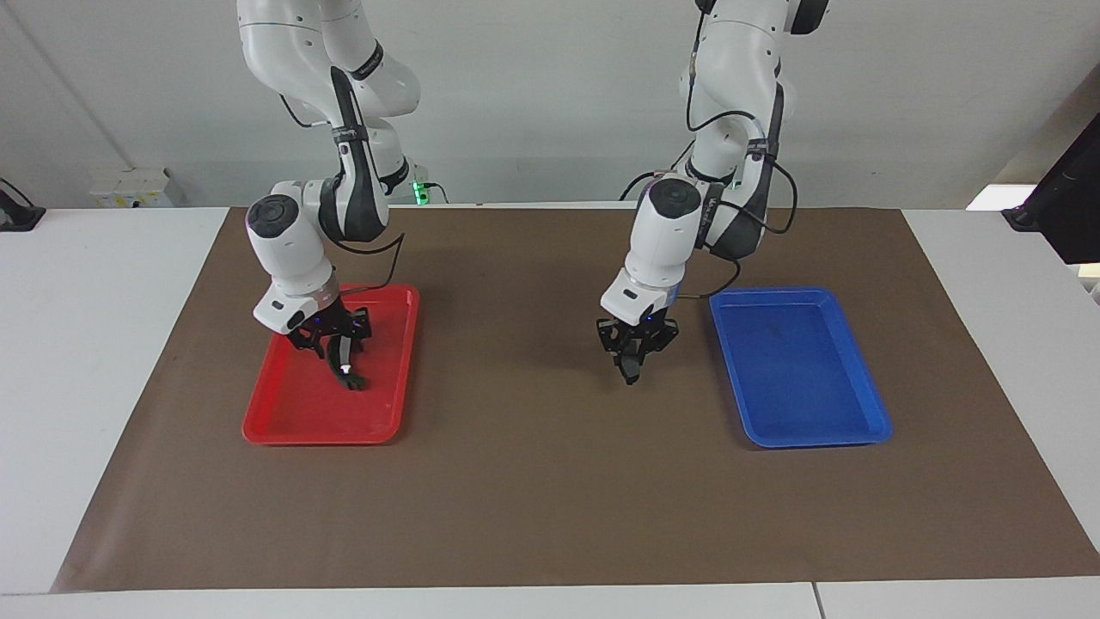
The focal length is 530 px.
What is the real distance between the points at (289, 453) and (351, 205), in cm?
43.8
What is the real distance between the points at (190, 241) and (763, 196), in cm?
117.0
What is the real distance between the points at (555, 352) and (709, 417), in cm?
30.5
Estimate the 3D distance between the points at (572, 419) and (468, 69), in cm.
119.0
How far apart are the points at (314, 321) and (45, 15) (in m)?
1.406
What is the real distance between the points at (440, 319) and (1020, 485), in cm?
106.4
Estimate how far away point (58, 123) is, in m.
1.680
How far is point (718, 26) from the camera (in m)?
0.746
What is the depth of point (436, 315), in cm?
106.3
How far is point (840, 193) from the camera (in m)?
2.104
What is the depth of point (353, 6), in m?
0.951
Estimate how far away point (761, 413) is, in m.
0.948
